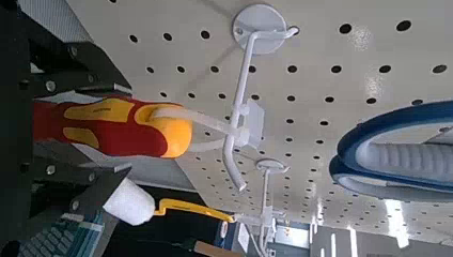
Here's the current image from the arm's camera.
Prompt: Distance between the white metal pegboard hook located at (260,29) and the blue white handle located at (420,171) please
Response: I get 10.9 cm.

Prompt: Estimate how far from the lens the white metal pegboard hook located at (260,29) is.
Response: The depth is 14.2 cm.

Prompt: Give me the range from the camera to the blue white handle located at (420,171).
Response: It's about 7.8 cm away.

